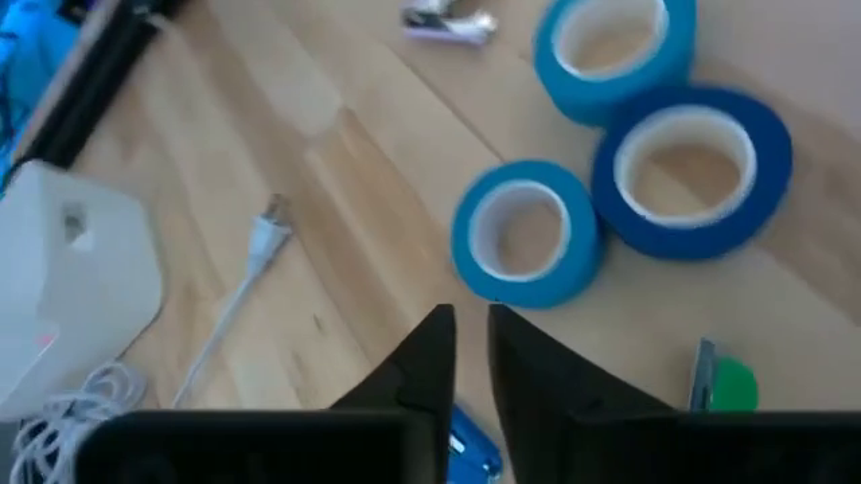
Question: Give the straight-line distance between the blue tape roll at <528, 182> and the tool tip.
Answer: 0.089 m

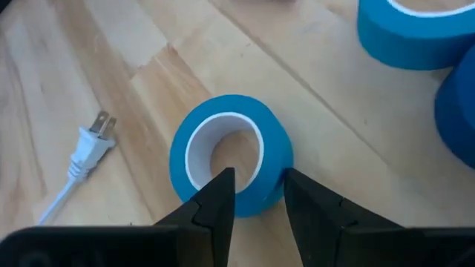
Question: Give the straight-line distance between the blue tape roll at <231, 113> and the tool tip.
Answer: 0.035 m

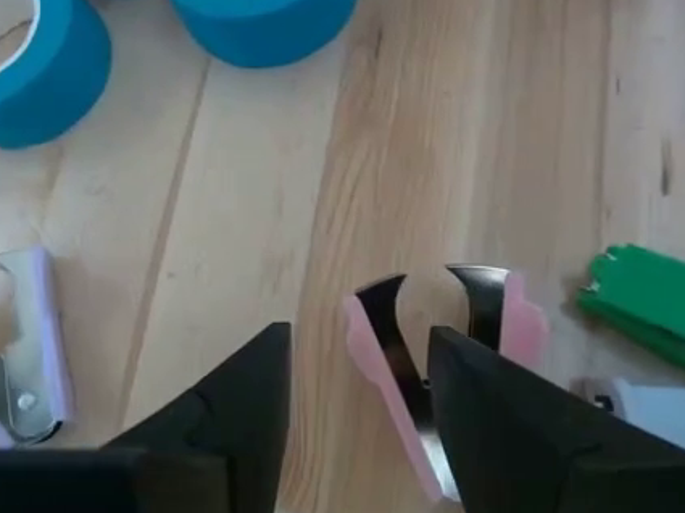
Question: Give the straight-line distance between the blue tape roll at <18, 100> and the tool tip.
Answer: 0.127 m

